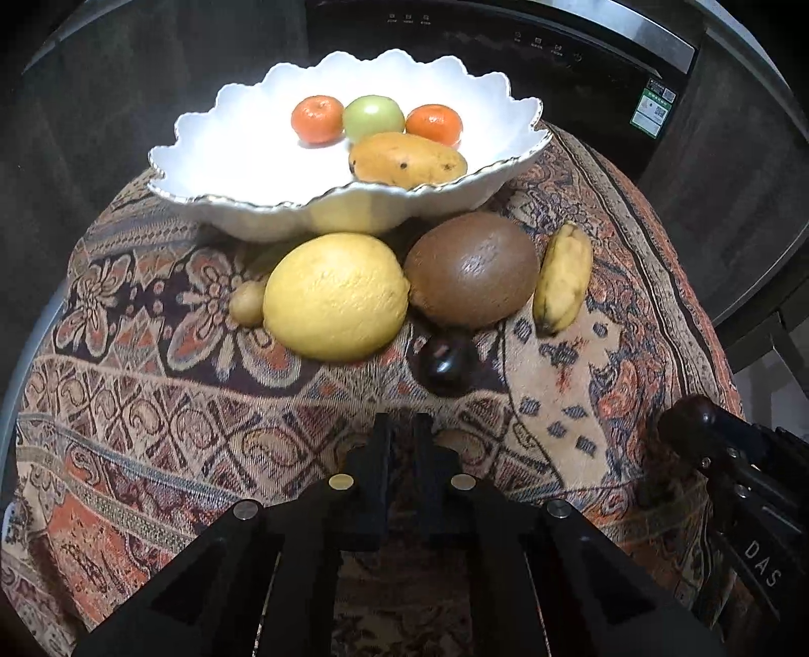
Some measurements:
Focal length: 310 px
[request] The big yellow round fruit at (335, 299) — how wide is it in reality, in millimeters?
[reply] 57
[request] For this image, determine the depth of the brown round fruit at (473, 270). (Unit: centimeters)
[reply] 12.2
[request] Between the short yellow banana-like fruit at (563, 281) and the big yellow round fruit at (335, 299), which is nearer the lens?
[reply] big yellow round fruit
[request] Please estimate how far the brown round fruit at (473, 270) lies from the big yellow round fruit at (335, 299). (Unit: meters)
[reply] 0.057
